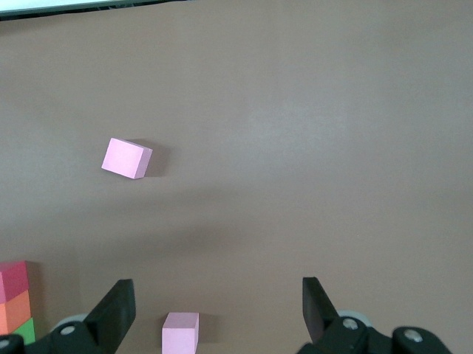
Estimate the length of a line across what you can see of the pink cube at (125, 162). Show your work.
Actual size ≈ 6.1 cm
Opposite edges: (121, 174), (132, 142)
Size in pixels = sqrt((132 - 121)^2 + (174 - 142)^2) = 34 px
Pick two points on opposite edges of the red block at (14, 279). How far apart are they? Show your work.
Actual size ≈ 6.7 cm
Opposite edges: (14, 262), (14, 297)
Size in pixels = 297 - 262 = 35 px
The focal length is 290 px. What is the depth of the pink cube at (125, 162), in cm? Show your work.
Depth = focal length * actual size / size in pixels = 290 * 6.1 / 34 = 52.0 cm
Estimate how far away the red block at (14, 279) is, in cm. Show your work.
Depth = focal length * actual size / size in pixels = 290 * 6.7 / 35 = 55.5 cm
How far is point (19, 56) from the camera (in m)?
0.565
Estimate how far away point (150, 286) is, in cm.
59.3
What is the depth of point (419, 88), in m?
0.568
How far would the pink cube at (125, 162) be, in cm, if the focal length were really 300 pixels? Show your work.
Depth = focal length * actual size / size in pixels = 300 * 6.1 / 34 = 53.8 cm
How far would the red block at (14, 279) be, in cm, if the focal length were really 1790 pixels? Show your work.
Depth = focal length * actual size / size in pixels = 1790 * 6.7 / 35 = 342.7 cm
